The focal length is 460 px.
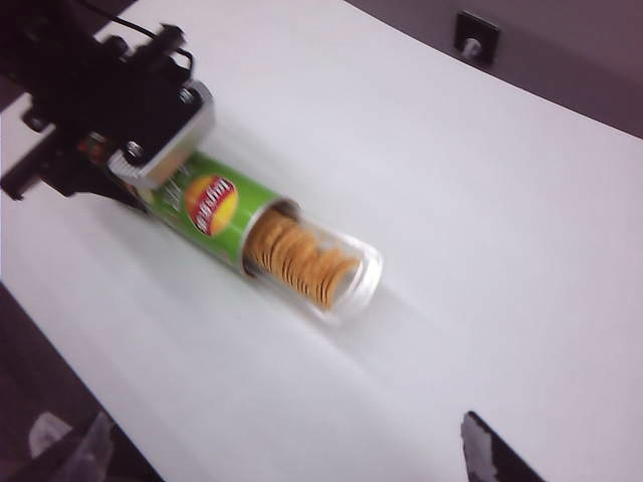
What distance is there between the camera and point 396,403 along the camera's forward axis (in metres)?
0.328

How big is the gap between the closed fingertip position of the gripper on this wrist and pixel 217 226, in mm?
236

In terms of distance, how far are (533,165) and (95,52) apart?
341 millimetres

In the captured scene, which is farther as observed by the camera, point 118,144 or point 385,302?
point 385,302

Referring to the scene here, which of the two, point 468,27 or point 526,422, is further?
point 468,27

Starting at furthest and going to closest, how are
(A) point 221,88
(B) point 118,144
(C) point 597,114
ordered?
(C) point 597,114
(A) point 221,88
(B) point 118,144

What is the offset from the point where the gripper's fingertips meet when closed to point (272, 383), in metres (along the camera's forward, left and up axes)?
(0.251, 0.032, -0.072)

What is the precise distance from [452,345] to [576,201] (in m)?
0.157

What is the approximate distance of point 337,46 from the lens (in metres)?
0.487

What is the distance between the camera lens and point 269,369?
35.2cm

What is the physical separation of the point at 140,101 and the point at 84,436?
0.788 feet

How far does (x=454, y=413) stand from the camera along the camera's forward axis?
0.319 metres

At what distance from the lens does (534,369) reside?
32.4 centimetres

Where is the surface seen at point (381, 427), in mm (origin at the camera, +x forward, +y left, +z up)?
(323, -38, -132)

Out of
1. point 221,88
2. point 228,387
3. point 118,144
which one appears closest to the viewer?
point 118,144

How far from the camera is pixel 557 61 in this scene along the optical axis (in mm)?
757

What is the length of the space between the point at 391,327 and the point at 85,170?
244 millimetres

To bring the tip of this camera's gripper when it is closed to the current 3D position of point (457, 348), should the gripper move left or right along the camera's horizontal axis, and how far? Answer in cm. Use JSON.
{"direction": "right", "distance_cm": 10.5}

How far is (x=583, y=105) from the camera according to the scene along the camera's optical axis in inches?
30.87

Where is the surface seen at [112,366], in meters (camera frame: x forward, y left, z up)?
(0.373, 0.175, -0.103)

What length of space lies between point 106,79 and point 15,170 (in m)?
0.083

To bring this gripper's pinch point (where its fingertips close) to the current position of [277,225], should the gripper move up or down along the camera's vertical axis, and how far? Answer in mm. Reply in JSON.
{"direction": "up", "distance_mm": 47}

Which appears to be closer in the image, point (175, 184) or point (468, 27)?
point (175, 184)

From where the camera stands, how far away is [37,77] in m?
0.277

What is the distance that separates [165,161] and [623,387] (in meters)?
0.334

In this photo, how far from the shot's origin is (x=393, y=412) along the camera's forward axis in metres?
0.326

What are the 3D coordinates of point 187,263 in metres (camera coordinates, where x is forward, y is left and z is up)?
(0.403, 0.123, -0.021)
